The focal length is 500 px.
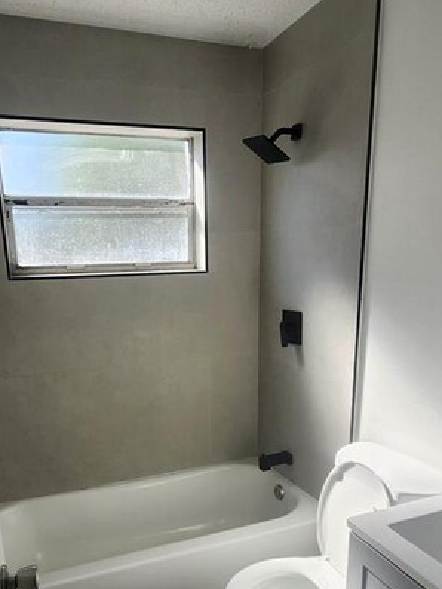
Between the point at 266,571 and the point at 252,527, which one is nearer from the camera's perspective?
the point at 266,571

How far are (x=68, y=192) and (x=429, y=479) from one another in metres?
1.92

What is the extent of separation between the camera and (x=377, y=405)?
186 cm

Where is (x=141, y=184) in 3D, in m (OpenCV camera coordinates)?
(-0.39, -0.48, 2.53)

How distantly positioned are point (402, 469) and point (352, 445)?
0.22 meters

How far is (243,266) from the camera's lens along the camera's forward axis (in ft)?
8.65

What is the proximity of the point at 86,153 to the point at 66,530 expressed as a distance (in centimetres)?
180

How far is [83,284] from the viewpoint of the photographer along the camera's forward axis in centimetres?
235

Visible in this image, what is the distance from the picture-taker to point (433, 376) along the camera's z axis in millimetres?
1633

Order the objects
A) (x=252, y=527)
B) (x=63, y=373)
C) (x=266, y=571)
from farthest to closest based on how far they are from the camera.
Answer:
(x=63, y=373)
(x=252, y=527)
(x=266, y=571)

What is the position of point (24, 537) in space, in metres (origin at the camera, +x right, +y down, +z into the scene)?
(-0.93, 1.16, 2.13)

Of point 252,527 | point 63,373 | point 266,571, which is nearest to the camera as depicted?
point 266,571

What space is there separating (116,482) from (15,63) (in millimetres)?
1921

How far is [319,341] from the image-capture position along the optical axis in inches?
86.5

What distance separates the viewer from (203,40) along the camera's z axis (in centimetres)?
252

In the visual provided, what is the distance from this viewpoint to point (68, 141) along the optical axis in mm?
2415

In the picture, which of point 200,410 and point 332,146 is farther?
point 200,410

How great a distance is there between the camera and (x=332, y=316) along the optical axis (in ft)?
6.92

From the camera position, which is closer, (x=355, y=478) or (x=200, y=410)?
(x=355, y=478)

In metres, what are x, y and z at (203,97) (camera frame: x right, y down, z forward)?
(-0.09, -0.85, 2.54)

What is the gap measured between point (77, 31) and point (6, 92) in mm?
395

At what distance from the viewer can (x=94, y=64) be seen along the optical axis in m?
2.35

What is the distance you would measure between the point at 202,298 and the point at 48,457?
3.60 feet
